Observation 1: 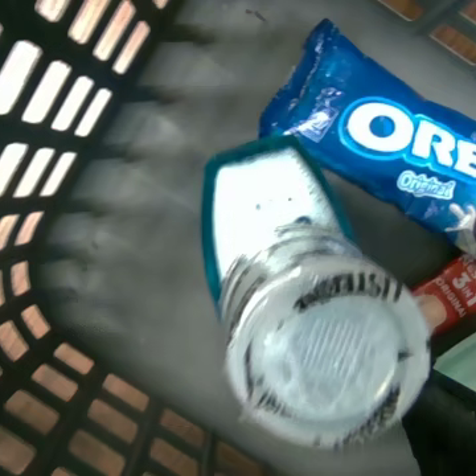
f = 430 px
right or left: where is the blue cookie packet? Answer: Right
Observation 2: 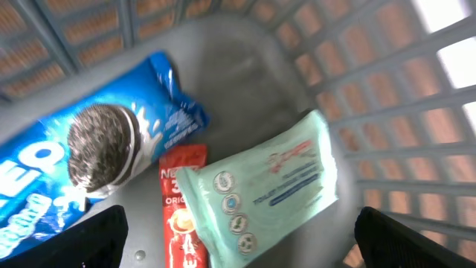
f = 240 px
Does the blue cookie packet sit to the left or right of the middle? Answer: Left
